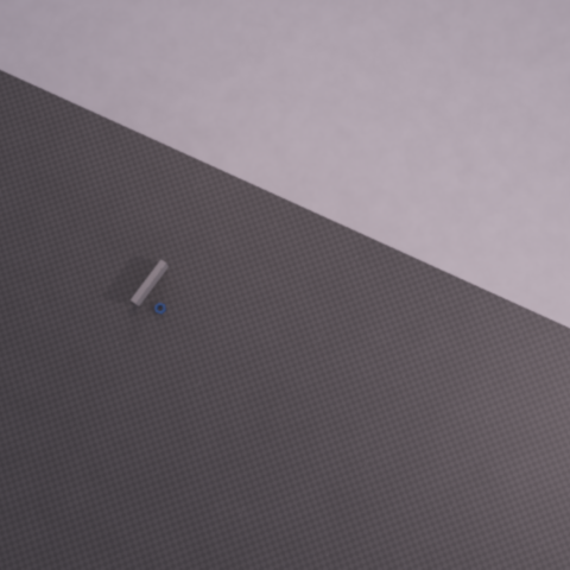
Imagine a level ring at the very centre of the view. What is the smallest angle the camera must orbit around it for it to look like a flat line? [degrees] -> 81 deg.
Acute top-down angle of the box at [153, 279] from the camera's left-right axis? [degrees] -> 55 deg.
